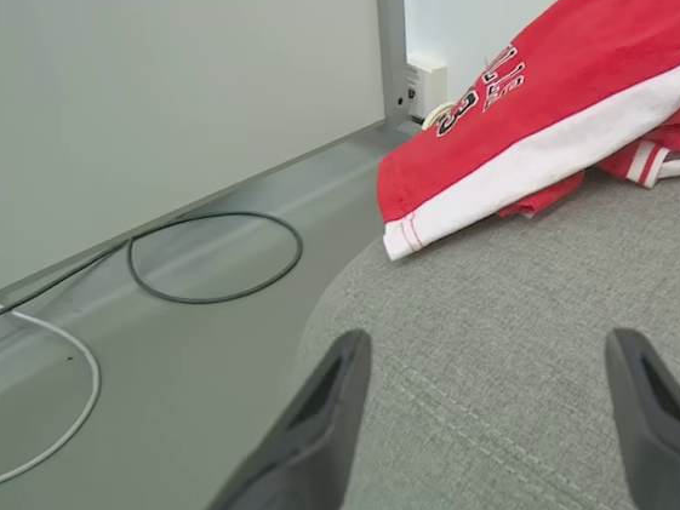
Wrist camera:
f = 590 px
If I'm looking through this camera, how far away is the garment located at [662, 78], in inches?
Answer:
Approximately 10.4 in
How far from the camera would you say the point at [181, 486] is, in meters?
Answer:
Approximately 0.511 m
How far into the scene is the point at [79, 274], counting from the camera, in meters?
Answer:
Approximately 0.757 m
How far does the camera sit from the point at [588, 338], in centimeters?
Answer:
Approximately 22.2 cm
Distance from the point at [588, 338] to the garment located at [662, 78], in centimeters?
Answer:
Approximately 13.6 cm
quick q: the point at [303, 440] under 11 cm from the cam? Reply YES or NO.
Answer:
YES
